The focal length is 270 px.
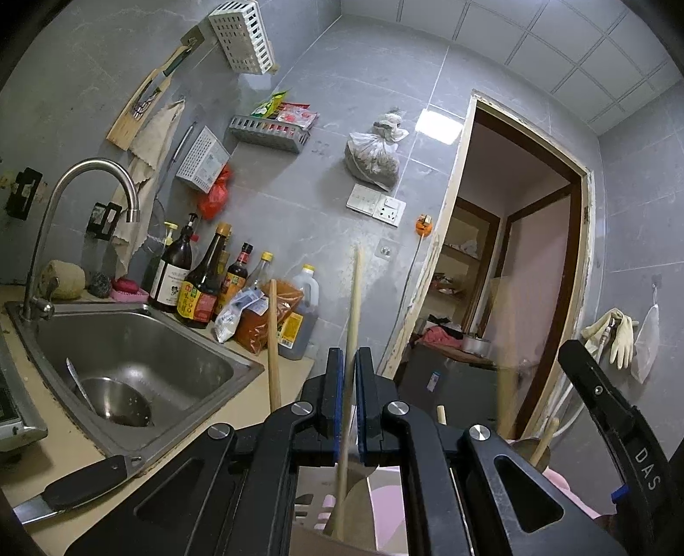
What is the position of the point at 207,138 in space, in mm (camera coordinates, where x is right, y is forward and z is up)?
(-375, 600, 390)

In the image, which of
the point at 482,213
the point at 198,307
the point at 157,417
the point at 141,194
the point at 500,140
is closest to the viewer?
the point at 157,417

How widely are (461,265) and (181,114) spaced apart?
2.216m

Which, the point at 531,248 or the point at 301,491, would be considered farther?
the point at 531,248

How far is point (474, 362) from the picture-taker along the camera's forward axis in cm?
113.4

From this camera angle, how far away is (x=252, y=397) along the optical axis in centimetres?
38.0

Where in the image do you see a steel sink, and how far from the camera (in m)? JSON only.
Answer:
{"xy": [140, 364], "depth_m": 0.458}

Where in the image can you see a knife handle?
(84, 485)

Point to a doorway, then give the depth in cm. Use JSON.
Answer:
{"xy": [518, 264], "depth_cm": 161.6}

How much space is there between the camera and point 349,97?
83.5 centimetres

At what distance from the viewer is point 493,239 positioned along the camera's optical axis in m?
2.011

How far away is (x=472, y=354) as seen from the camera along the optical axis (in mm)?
1287

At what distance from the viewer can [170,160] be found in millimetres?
543

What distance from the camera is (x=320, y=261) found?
782mm

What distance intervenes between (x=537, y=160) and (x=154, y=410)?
7.370 ft

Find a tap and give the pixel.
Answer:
(96, 164)

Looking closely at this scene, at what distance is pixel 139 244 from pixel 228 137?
48.4cm

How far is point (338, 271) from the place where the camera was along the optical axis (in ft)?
2.560

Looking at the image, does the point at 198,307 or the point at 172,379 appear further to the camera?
the point at 198,307

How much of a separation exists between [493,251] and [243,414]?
223.2cm

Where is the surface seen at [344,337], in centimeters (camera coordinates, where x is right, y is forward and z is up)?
(0.7, 76.6, -17.2)

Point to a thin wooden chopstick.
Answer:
(353, 307)

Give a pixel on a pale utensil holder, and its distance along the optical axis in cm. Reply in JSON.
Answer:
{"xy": [310, 503], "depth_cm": 12.2}
